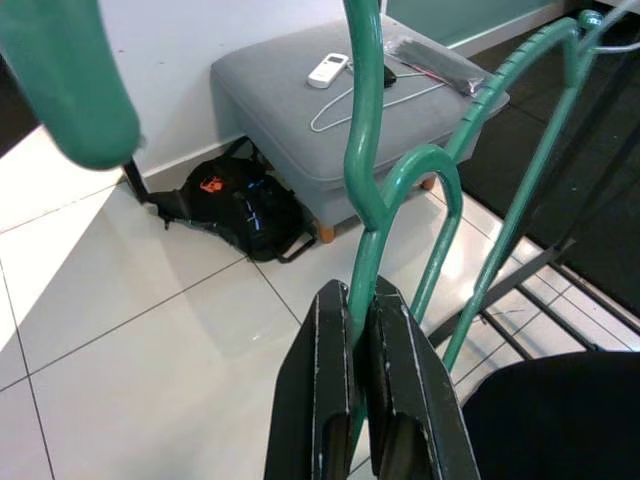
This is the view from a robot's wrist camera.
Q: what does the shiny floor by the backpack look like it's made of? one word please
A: tile
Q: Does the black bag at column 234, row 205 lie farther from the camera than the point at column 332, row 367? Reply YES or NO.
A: YES
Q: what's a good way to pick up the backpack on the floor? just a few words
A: lift it by a strap
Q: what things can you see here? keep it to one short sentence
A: there are green hangers, a black backpack, a grey ottoman with a white remote and a cable on it, and a dark metal rack.
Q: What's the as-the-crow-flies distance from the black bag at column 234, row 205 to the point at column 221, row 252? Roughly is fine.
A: 0.13 m
